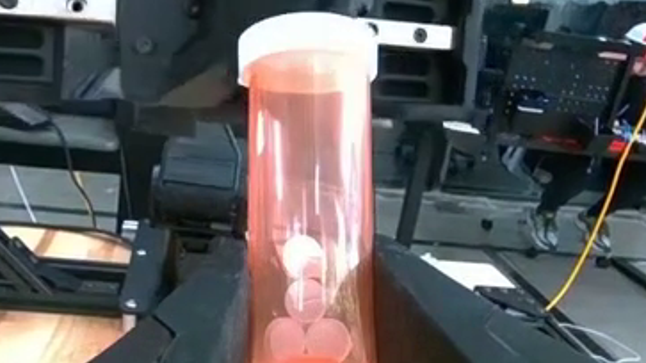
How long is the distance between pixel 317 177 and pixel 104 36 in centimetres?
11.3

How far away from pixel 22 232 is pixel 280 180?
2.074 feet

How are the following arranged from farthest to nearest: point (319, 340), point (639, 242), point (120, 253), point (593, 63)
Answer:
point (639, 242), point (593, 63), point (120, 253), point (319, 340)

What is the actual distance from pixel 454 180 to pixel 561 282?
1034 mm

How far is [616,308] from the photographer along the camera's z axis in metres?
2.746

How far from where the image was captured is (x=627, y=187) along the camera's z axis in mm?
2787

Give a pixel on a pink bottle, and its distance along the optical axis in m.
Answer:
(308, 207), 0.096 m

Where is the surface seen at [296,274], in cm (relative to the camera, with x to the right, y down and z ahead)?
(-0.5, 1.5, 9.3)

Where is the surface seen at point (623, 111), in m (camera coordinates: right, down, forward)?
(1.171, -0.279, 2.407)

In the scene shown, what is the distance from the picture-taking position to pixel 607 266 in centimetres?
323.7

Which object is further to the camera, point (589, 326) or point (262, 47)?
point (589, 326)

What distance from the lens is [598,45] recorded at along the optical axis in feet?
7.339

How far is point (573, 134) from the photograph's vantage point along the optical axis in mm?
2318

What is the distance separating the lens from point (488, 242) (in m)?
3.242

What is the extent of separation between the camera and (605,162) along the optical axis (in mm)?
2551

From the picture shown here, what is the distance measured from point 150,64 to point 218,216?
1.124 ft

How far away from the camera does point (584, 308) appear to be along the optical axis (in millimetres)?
2682

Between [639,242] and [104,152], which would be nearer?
[104,152]
